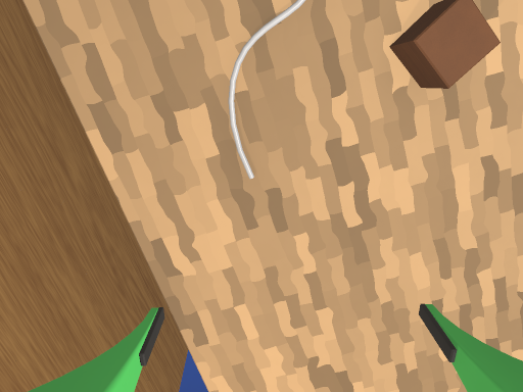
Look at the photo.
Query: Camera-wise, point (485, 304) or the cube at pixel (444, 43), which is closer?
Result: the cube at pixel (444, 43)
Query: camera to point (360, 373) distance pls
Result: 50.0 cm
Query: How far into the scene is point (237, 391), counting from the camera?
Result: 50.2 cm
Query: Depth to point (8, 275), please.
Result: 55.0 cm
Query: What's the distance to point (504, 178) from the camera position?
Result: 41.3 cm
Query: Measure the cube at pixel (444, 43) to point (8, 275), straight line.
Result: 67.7 cm
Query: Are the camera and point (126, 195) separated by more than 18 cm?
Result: yes
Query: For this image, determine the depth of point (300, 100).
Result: 37.5 cm
